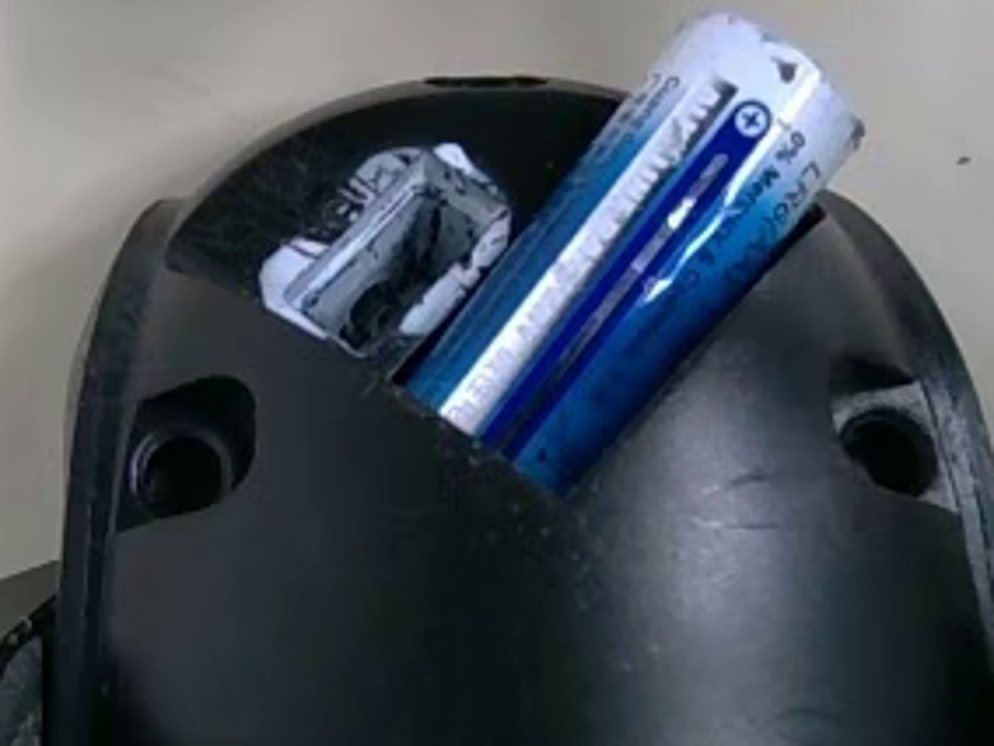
Distance of the small silver receiver at (386, 246) from the lens in cm?
=> 8.6 centimetres
Please work out how wide the blue-and-white battery at (642, 239) is. In cm, please.
=> 1.2 centimetres
Give me the depth of the blue-and-white battery at (642, 239). In cm, please.
=> 8.1 centimetres
Figure out the length of the blue-and-white battery at (642, 239). In cm, please.
=> 3.1 centimetres
